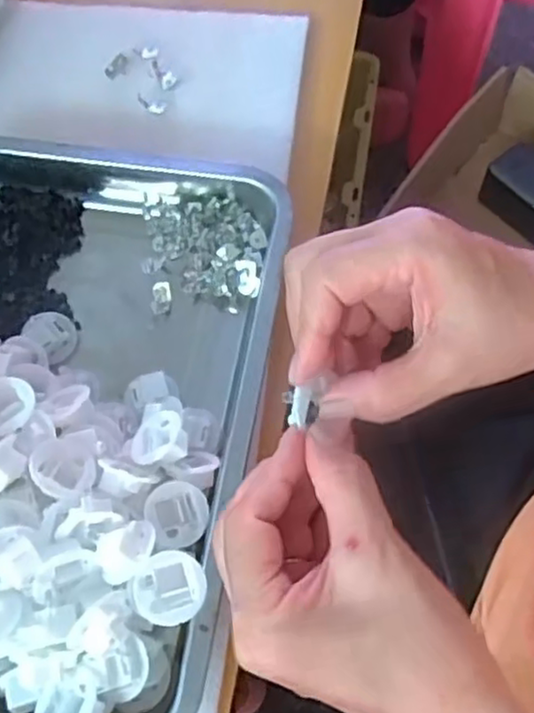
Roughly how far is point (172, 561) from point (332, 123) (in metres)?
0.395

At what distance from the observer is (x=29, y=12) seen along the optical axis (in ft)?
1.990

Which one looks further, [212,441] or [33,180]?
[33,180]

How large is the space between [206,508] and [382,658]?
16.4cm

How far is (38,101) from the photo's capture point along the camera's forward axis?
1.837 feet

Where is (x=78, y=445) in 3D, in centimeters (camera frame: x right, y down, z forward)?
(-10.4, 4.9, 37.3)

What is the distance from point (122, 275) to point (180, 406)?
0.386 feet

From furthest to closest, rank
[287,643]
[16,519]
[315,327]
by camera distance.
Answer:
1. [16,519]
2. [315,327]
3. [287,643]

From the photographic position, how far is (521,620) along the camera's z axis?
1.152 feet

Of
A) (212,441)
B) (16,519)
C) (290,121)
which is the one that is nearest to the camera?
(16,519)

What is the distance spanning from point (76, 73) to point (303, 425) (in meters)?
0.431

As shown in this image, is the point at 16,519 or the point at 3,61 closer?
the point at 16,519

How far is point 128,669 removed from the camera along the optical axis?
0.326 metres

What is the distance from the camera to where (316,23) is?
0.588 m

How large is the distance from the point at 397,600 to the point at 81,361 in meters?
0.285

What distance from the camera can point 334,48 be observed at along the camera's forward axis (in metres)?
0.587

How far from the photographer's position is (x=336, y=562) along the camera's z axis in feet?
0.780

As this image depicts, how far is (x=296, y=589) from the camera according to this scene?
0.240 meters

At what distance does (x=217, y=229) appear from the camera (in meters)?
0.483

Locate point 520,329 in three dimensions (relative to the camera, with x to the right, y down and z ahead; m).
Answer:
(0.103, -0.011, 0.272)

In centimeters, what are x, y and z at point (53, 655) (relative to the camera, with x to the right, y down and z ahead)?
(-10.2, 14.2, 31.6)

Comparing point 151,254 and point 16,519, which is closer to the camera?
point 16,519

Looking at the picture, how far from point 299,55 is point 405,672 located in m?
0.492
